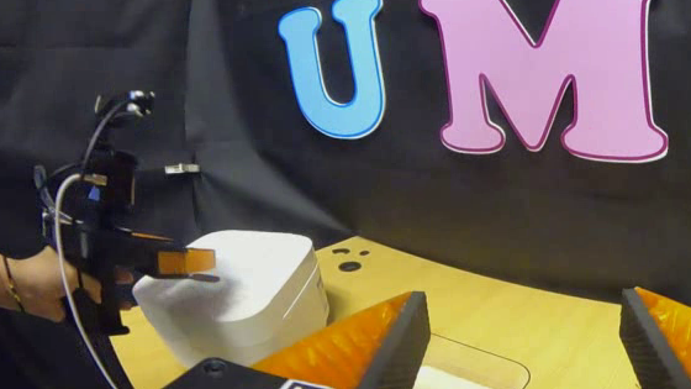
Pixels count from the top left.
Operator: What's the z-distance of the spot at pixel (354, 368) from the camera?
A: 10.9 cm B: 5.4 cm
Robot: A: 10.9 cm
Operator: I need to know which of the spot at pixel (193, 124) and the spot at pixel (690, 74) is farther from the camera.
A: the spot at pixel (690, 74) B: the spot at pixel (193, 124)
Robot: B: the spot at pixel (193, 124)
Operator: Identify whichever of the spot at pixel (201, 21) and the spot at pixel (285, 4) lies farther from the camera.
A: the spot at pixel (285, 4) B: the spot at pixel (201, 21)
Robot: B: the spot at pixel (201, 21)
Operator: Now determine: the spot at pixel (380, 19) or the spot at pixel (508, 355), which is farther from the camera?
A: the spot at pixel (508, 355) B: the spot at pixel (380, 19)
Robot: B: the spot at pixel (380, 19)
Operator: From the spot at pixel (201, 21), how far is the spot at pixel (193, 124)?
A: 58.7 cm B: 30.1 cm C: 223.2 cm D: 114.5 cm
Robot: B: 30.1 cm
